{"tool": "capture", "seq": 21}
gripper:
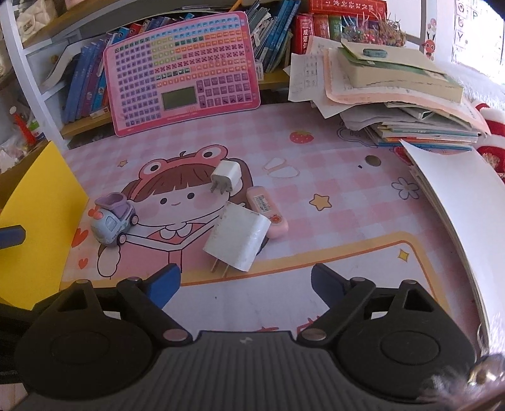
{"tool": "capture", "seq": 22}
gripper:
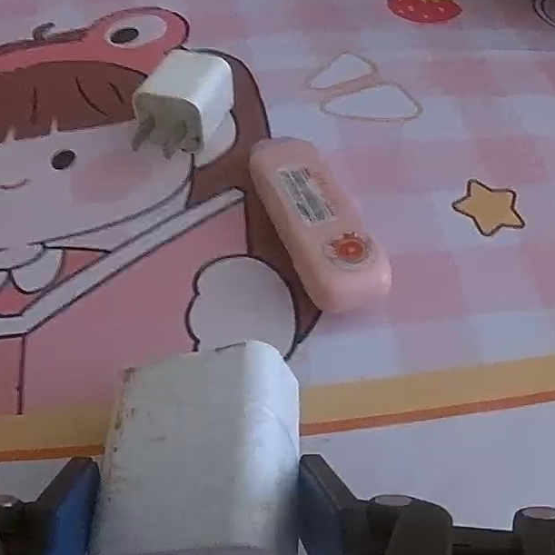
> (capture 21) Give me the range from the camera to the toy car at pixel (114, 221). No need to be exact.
About 24 cm.
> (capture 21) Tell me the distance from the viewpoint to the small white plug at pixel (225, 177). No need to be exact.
About 27 cm.
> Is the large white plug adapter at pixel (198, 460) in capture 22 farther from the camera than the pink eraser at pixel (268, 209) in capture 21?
No.
